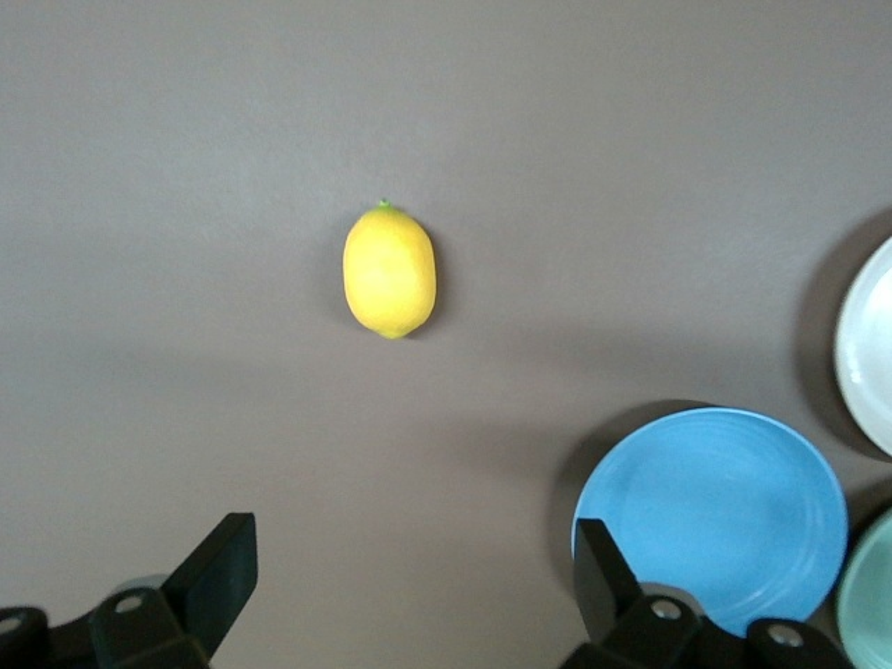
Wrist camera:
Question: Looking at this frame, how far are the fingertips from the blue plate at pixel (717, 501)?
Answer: Approximately 32.6 cm

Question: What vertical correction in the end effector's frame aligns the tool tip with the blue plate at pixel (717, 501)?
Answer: Down by 8.0 cm

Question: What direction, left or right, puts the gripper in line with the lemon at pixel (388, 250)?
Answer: Left

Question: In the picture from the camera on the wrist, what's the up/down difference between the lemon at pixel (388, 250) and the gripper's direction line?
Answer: Up by 10.3 cm

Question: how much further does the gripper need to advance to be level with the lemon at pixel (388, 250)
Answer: Approximately 18.7 cm

